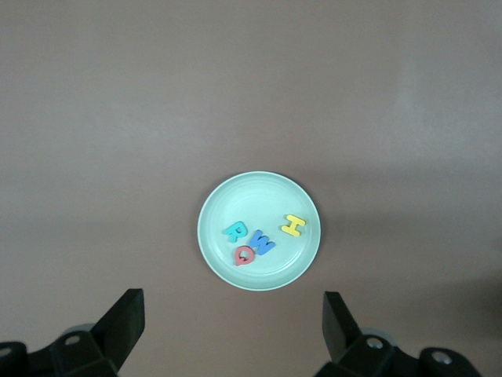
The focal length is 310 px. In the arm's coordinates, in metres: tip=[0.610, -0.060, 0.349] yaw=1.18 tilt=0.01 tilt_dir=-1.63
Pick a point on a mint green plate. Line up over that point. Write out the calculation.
Mint green plate: pixel (259, 199)
Where the gripper would land: (250, 209)
Error right in the image ~ 0.016 m
Error up in the image ~ 0.016 m
Image right, in the arm's axes = (cos(yaw), sin(yaw)) = (cos(1.18), sin(1.18)) = (0.381, 0.925)
Image up, in the arm's axes = (-sin(yaw), cos(yaw)) = (-0.925, 0.381)
Move = error right * image right + error up * image up = 0.016 * (0.381, 0.925) + 0.016 * (-0.925, 0.381) = (-0.009, 0.021) m
New position = tip + move = (0.610, -0.060) + (-0.009, 0.021) = (0.601, -0.039) m
Length of the move = sqrt((-0.009)**2 + 0.021**2) = 0.023 m
Lined up to begin with (within 0.02 m)? 0.023 >= 0.02, so no
